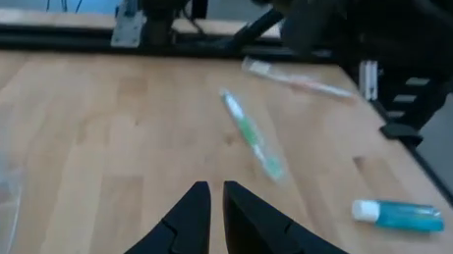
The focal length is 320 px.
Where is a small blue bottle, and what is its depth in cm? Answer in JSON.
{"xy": [390, 215], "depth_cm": 33.9}
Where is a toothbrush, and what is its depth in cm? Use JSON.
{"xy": [272, 166], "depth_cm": 40.4}
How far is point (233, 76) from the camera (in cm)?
55.8
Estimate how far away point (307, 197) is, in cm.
37.2
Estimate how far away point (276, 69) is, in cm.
58.5
